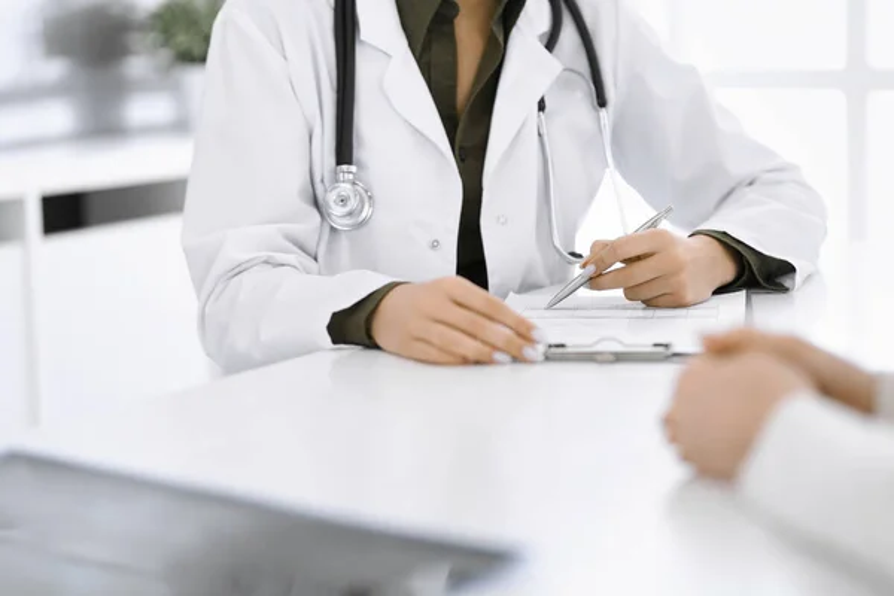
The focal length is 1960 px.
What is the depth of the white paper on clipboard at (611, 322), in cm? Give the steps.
Edges: (504, 301), (746, 307)
Actual span ≈ 18.2 cm
Span in pixels = √((746 − 504)² + (307 − 301)²) = 242 px
Depth = focal length × actual span ÷ span in pixels = 1960 × 18.2 ÷ 242 = 147.4 cm
